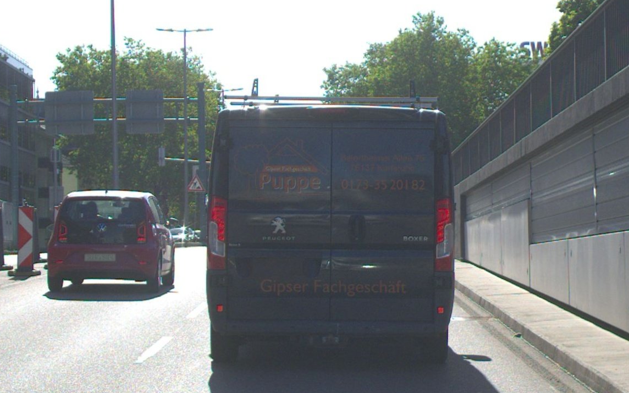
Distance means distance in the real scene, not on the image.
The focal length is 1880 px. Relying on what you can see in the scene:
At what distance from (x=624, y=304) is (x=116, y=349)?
467cm

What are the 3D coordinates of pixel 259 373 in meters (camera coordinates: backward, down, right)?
(-15.23, 1.42, -0.45)

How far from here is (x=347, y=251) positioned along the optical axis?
584 inches

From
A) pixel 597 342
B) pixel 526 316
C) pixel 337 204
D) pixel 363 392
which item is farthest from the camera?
pixel 526 316

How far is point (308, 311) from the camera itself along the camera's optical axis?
14.8 m

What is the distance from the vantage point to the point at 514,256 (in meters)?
29.0

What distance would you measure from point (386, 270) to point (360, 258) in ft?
0.75

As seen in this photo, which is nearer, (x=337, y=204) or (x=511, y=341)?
(x=337, y=204)

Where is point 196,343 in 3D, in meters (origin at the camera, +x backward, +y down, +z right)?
(-18.12, 1.41, -1.13)

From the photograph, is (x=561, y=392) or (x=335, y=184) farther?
(x=335, y=184)

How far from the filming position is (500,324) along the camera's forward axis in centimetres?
2099

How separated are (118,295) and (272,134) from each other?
11.7 metres

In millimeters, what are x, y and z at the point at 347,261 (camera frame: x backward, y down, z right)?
(-14792, 509, 258)

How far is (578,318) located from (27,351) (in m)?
5.98

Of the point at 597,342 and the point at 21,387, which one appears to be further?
the point at 597,342

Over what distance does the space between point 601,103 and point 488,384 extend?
4.65 metres

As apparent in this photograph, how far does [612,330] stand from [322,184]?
14.5ft

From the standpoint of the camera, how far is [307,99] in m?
15.2

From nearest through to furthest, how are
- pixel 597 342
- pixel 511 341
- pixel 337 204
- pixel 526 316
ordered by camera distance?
pixel 337 204 → pixel 597 342 → pixel 511 341 → pixel 526 316

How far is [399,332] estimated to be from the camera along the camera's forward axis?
1481 cm

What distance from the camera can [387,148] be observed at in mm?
14795

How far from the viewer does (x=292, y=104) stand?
1607 centimetres

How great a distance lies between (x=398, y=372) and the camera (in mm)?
15365
